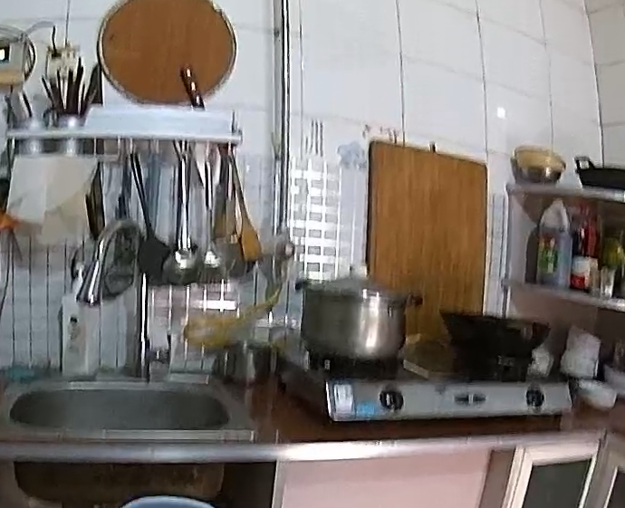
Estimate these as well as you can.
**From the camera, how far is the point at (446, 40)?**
about 5.8 feet

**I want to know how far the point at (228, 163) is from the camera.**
about 4.8 feet

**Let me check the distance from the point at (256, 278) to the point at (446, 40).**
about 3.4 feet

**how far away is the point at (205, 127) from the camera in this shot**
about 4.7 feet

